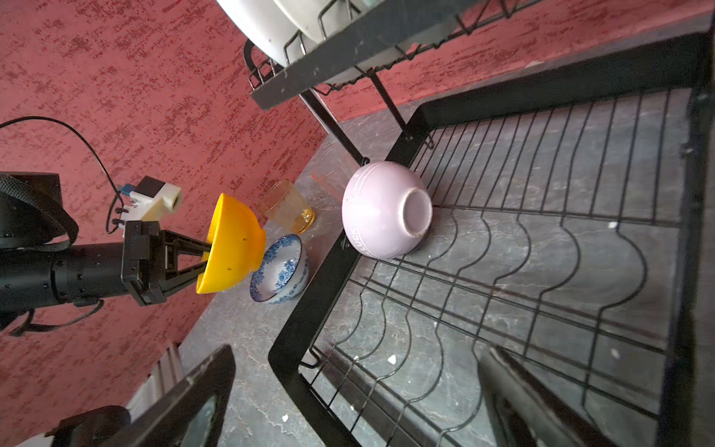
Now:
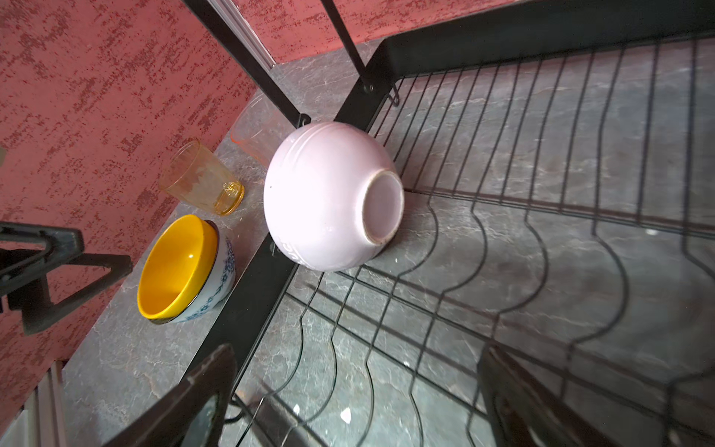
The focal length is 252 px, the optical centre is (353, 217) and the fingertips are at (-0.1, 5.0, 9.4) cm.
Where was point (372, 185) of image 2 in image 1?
[409, 197]
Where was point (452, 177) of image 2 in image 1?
[470, 197]
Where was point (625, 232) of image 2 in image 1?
[594, 227]
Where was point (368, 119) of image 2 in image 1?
[409, 159]
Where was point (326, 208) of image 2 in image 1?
[380, 213]
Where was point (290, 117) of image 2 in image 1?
[358, 159]
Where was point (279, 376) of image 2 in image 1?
[343, 338]
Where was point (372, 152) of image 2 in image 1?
[410, 178]
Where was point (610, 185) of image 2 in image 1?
[585, 196]
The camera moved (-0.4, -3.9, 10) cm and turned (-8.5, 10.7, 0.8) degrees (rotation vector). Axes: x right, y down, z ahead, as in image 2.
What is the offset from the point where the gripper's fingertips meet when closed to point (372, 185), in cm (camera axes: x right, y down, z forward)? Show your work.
In image 1: (409, 197)
Lens distortion: small
Without the rotation = (409, 197) rotated by (8.5, -10.7, -0.8) degrees = (361, 159)
Parallax in y = 159 - 185 = -26 px
Pixels from centre = 159 - 217 = -58 px
Depth = (focal length × move down - pixels from centre × move ahead) / parallax = (252 × (-3.9) - (-58) × 10) / (-26) = (-982.8 - (-580)) / (-26) = -402.8 / (-26) = 15.5 cm
Right of the camera ≈ 1.2 cm
Down from the camera ≈ -1.8 cm
From the fingertips = (right, down, depth) - fingertips = (1.2, -1.8, 15.5) - (-0.1, 5.0, 9.4) = (1.3, -6.8, 6.1) cm
Between the fingers? no
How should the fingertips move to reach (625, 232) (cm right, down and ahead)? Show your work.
In image 1: (594, 227)
Lens distortion: small
Without the rotation = (594, 227) rotated by (8.5, -10.7, -0.8) degrees = (518, 188)
Parallax in x = 518 - 625 = -107 px
Pixels from centre = 518 - 353 = 165 px
Depth = (focal length × move right - pixels from centre × move ahead) / parallax = (252 × (-0.4) - 165 × 10) / (-107) = (-100.8 - 1650) / (-107) = -1750.8 / (-107) = 16.4 cm
Right of the camera ≈ 17.9 cm
Down from the camera ≈ 0.9 cm
From the fingertips = (right, down, depth) - fingertips = (17.9, 0.9, 16.4) - (-0.1, 5.0, 9.4) = (18.0, -4.1, 7.0) cm
Between the fingers? no
